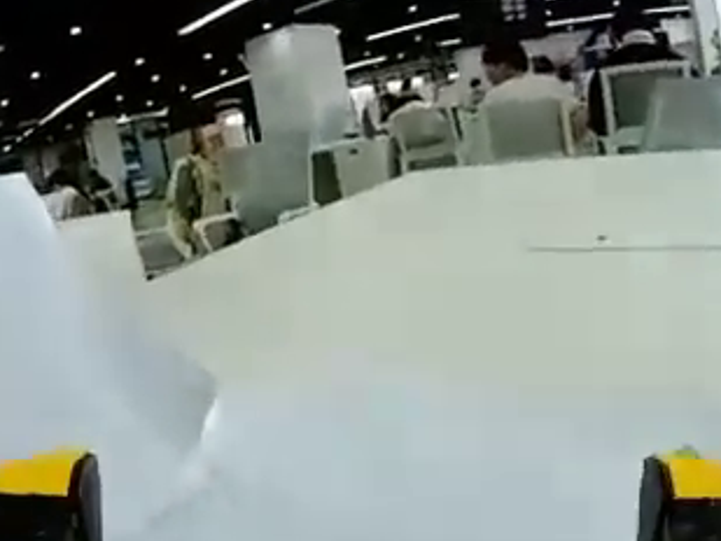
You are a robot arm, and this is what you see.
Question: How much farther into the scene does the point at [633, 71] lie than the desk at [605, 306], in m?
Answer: 1.55 metres

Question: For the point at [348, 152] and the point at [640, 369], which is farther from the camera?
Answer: the point at [348, 152]

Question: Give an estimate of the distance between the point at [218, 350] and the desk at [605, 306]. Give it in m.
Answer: 0.27 metres

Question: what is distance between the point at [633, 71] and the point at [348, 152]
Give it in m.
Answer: 2.19 metres

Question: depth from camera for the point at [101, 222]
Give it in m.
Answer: 1.86 metres

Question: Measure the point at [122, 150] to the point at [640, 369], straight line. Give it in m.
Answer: 5.36 metres

